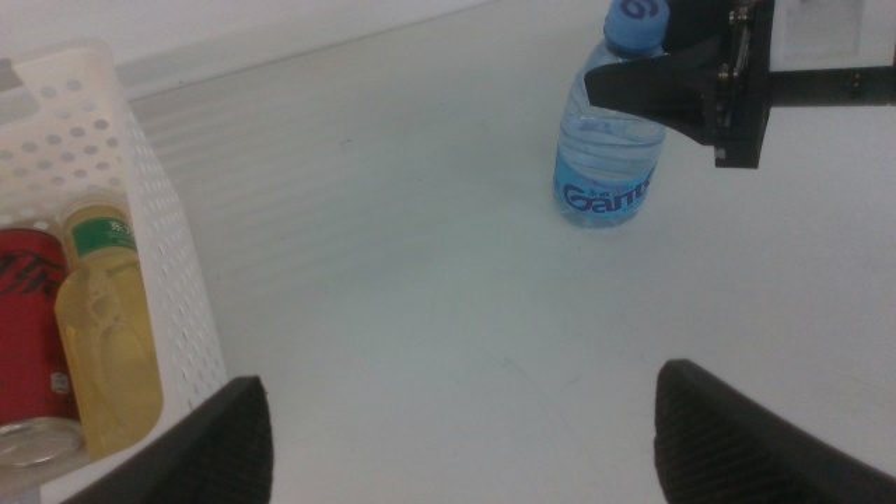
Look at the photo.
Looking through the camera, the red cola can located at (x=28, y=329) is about 34 cm away.
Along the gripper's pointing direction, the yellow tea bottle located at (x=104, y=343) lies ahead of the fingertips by 20 cm.
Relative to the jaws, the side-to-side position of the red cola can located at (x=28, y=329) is 23 cm to the left.
